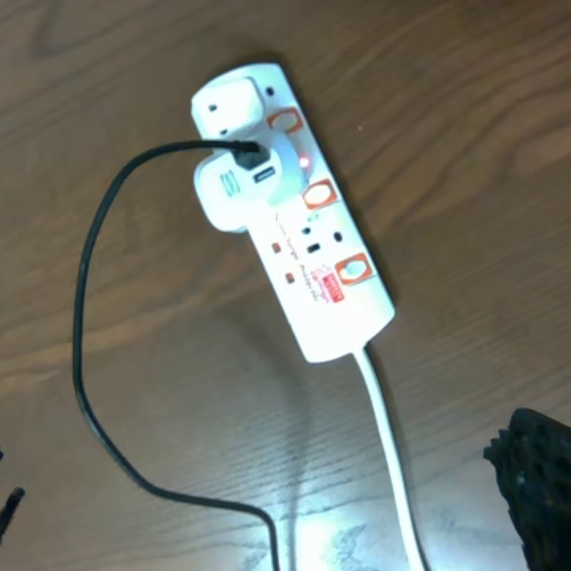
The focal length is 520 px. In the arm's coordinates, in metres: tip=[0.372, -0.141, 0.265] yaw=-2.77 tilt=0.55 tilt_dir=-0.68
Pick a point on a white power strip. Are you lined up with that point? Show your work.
White power strip: pixel (268, 195)
Where the gripper would land: (338, 350)
Offset right in the image ≈ -0.038 m
Offset up in the image ≈ 0.098 m
Image right, in the arm's axes = (cos(yaw), sin(yaw)) = (cos(-2.77), sin(-2.77)) = (-0.932, -0.363)
Image up, in the arm's axes = (-sin(yaw), cos(yaw)) = (0.363, -0.932)
Move = offset right × image right + offset up × image up = -0.038 × (-0.932, -0.363) + 0.098 × (0.363, -0.932) = (0.071, -0.078) m
Goal = tip + move = (0.372, -0.141) + (0.071, -0.078) = (0.443, -0.219) m
Distance to move = √(0.071² + (-0.078)²) = 0.105 m
Lined up (within 0.02 m)? 0.105 ≥ 0.02, so no
